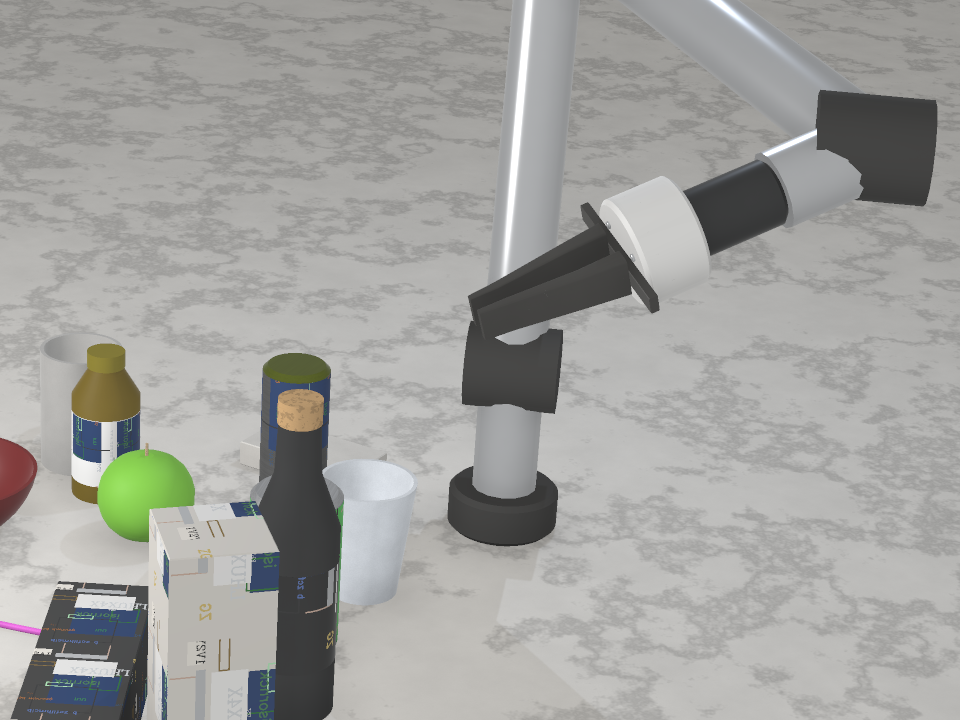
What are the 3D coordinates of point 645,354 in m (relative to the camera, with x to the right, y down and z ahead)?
(0.157, -0.005, 2.273)

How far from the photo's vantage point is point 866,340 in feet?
7.68

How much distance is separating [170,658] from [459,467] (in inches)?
22.52

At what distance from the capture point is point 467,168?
9.035 ft

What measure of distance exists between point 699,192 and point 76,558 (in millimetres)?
622

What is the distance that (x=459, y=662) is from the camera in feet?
5.64

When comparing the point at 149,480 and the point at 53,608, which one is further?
the point at 149,480

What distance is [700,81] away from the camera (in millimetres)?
3149

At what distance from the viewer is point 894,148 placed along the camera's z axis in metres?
1.47

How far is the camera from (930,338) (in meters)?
2.36

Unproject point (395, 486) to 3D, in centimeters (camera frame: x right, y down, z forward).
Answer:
(-6.4, 9.5, 180.5)

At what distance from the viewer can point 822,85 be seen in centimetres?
152.5

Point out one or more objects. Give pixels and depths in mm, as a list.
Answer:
- bottle (102, 418): 1883 mm

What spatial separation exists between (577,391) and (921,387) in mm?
330

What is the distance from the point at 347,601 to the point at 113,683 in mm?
286

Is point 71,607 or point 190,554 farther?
point 71,607

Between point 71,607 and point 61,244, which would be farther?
point 61,244

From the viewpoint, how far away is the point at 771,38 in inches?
62.12
